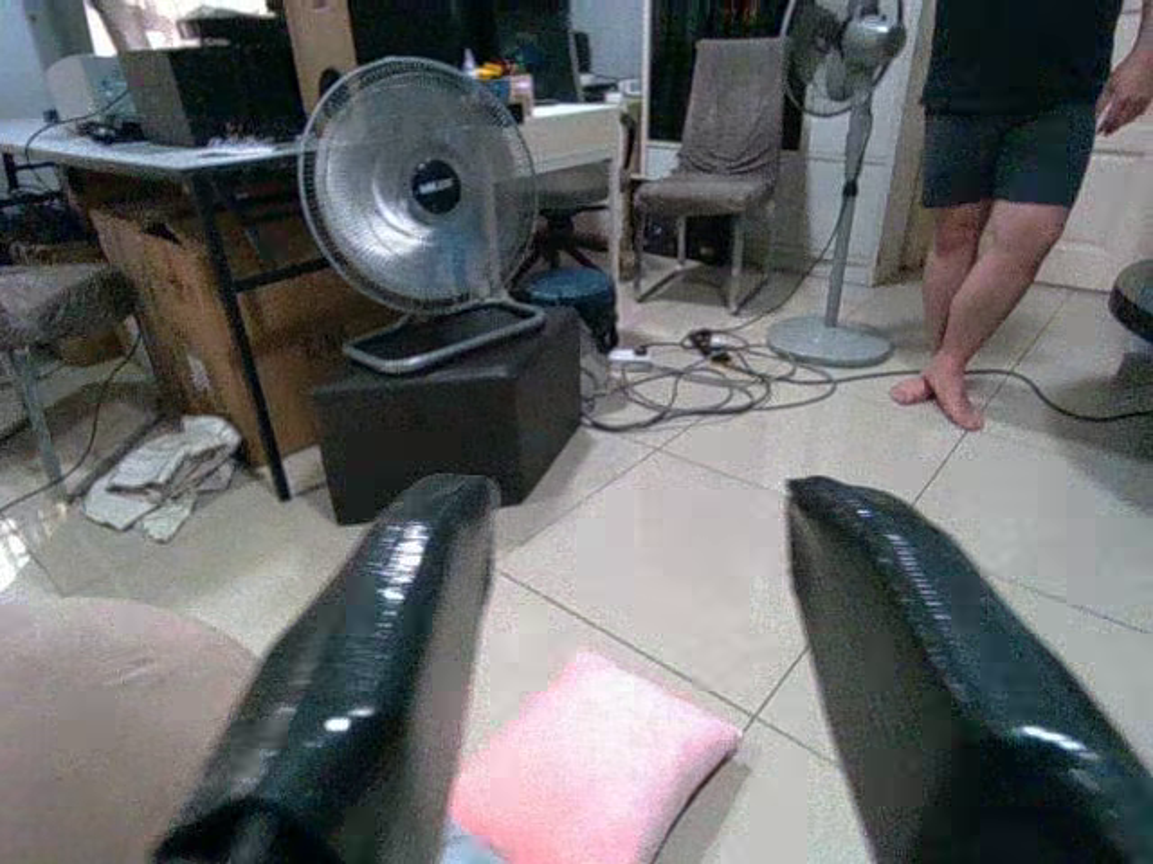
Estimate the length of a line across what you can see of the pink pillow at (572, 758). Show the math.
Real size: about 20.7 cm
Edge pixels: (520, 718), (667, 830)
Size in pixels = sqrt((667 - 520)^2 + (830 - 718)^2) = 185 px
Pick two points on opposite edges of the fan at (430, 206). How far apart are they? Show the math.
Real size: about 41.5 cm
Edge pixels: (316, 240), (534, 177)
Size in pixels = sqrt((534 - 316)^2 + (240 - 177)^2) = 227 px
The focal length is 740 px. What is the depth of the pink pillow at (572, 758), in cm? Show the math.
Distance from the camera = focal length * real size / size in pixels = 740 * 20.7 / 185 = 82.8 cm
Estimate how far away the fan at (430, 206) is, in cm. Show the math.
Distance from the camera = focal length * real size / size in pixels = 740 * 41.5 / 227 = 135.3 cm
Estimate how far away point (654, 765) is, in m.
0.843
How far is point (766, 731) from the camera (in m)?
0.981
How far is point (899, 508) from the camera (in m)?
0.084
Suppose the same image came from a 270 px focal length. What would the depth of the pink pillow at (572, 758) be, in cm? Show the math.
Distance from the camera = focal length * real size / size in pixels = 270 * 20.7 / 185 = 30.2 cm
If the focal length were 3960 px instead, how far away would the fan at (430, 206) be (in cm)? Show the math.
Distance from the camera = focal length * real size / size in pixels = 3960 * 41.5 / 227 = 724.0 cm
